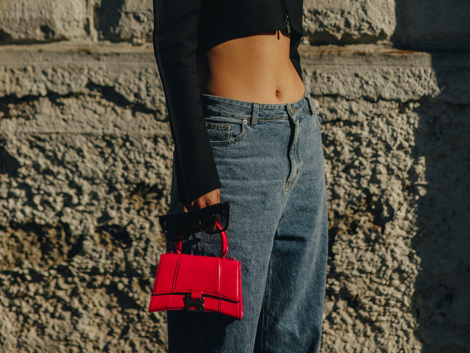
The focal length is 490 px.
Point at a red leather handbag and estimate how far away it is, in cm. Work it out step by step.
Pixel: (198, 282)
Edges: (154, 284), (240, 282)
Span in pixels = √((240 − 154)² + (284 − 282)²) = 86 px
Physical span ≈ 19.0 cm
Distance = focal length × physical span ÷ span in pixels = 490 × 19.0 ÷ 86 = 108.3 cm
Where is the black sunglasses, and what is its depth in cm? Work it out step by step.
Pixel: (195, 221)
Edges: (163, 229), (228, 213)
Span in pixels = √((228 − 163)² + (229 − 213)²) = 67 px
Physical span ≈ 14.6 cm
Distance = focal length × physical span ÷ span in pixels = 490 × 14.6 ÷ 67 = 106.8 cm
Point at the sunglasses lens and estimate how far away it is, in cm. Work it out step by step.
Pixel: (176, 230)
Edges: (163, 228), (190, 232)
Span in pixels = √((190 − 163)² + (232 − 228)²) = 27 px
Physical span ≈ 6.1 cm
Distance = focal length × physical span ÷ span in pixels = 490 × 6.1 ÷ 27 = 110.7 cm
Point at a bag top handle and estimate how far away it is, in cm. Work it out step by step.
Pixel: (222, 240)
Edges: (176, 247), (227, 239)
Span in pixels = √((227 − 176)² + (247 − 239)²) = 52 px
Physical span ≈ 11.5 cm
Distance = focal length × physical span ÷ span in pixels = 490 × 11.5 ÷ 52 = 108.4 cm
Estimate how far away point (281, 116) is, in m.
1.132
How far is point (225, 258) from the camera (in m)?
1.087
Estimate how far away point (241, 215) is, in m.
1.101
